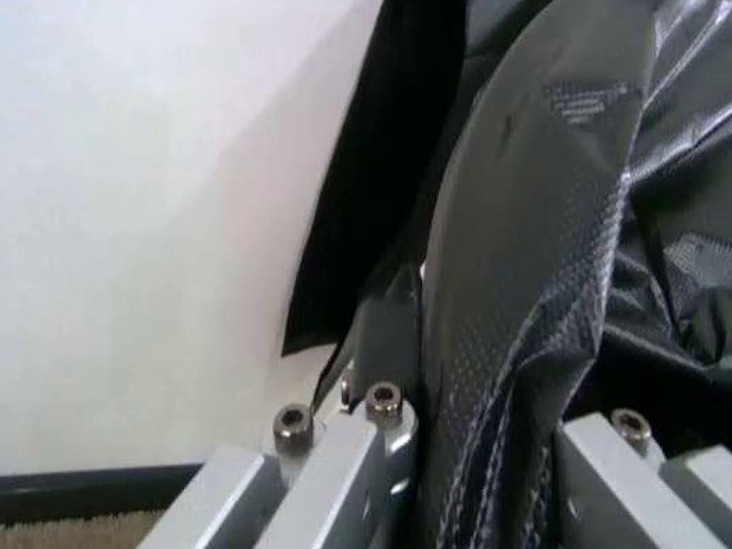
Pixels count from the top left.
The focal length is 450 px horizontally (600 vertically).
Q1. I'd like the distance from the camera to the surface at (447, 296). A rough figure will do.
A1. The depth is 4 inches.

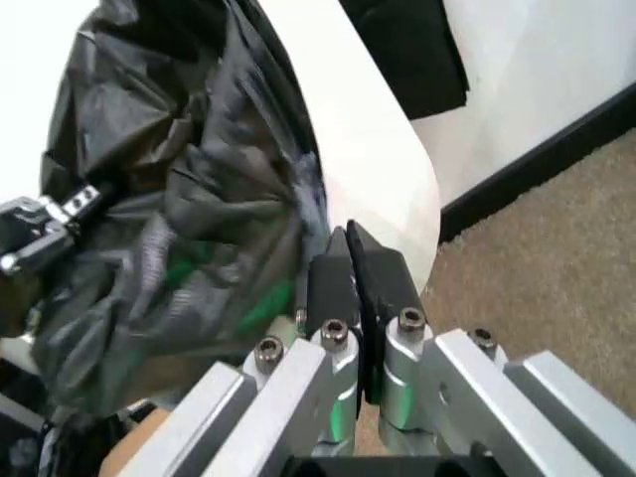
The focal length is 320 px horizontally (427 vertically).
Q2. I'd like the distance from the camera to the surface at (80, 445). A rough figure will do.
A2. The depth is 31 inches.

